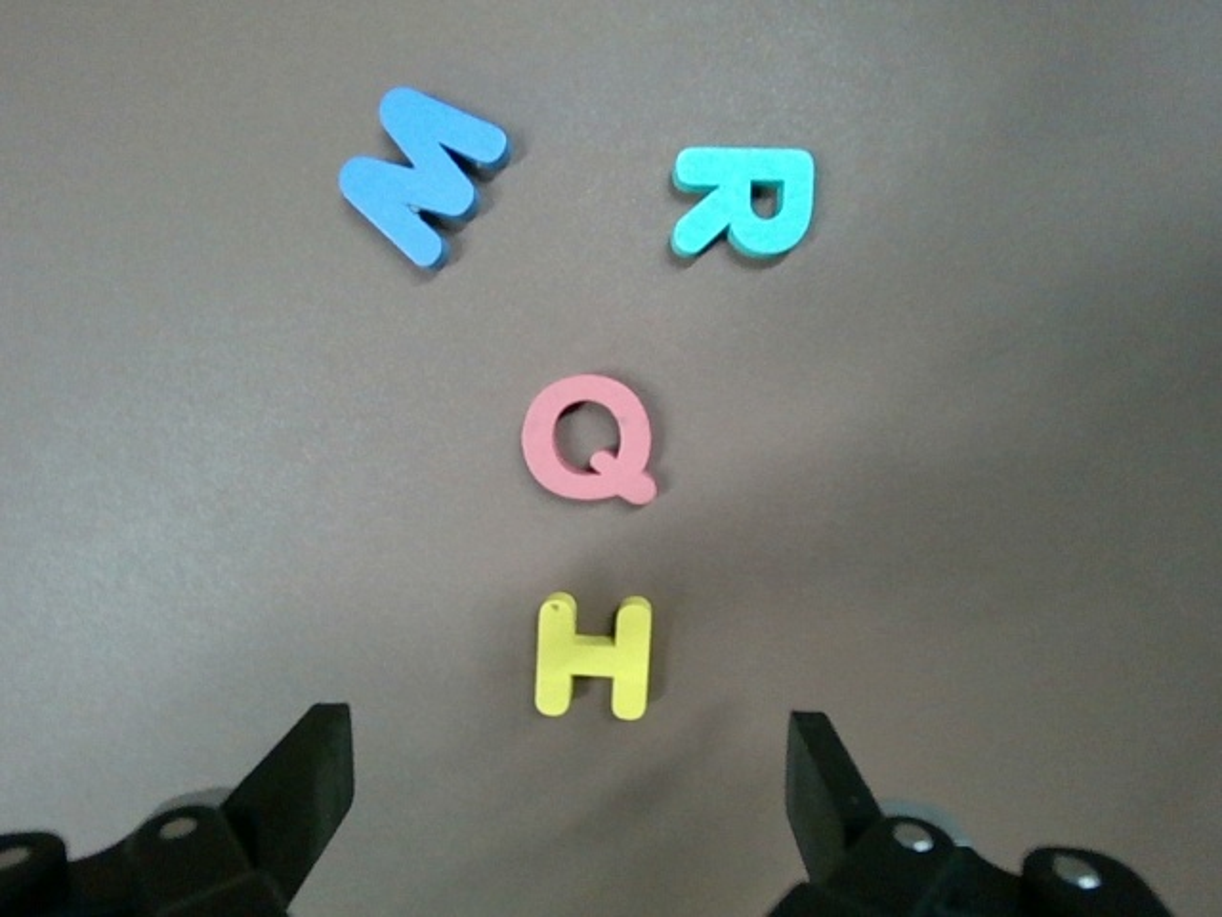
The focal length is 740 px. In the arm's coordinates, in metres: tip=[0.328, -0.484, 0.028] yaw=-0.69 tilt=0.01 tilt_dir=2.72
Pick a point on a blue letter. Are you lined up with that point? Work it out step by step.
Blue letter: pixel (430, 128)
Going straight down, the gripper lands at: (579, 690)
Error right in the picture ≈ -0.031 m
Error up in the picture ≈ 0.143 m
Picture right, in the arm's axes = (cos(yaw), sin(yaw)) = (cos(-0.69), sin(-0.69)) = (0.771, -0.637)
Picture up, in the arm's axes = (-sin(yaw), cos(yaw)) = (0.637, 0.771)
Move = error right × picture right + error up × picture up = -0.031 × (0.771, -0.637) + 0.143 × (0.637, 0.771) = (0.067, 0.130) m
Target = tip + move = (0.328, -0.484) + (0.067, 0.130) = (0.395, -0.354) m
Distance to move = √(0.067² + 0.130²) = 0.146 m
Lined up (within 0.02 m)? 0.146 ≥ 0.02, so no
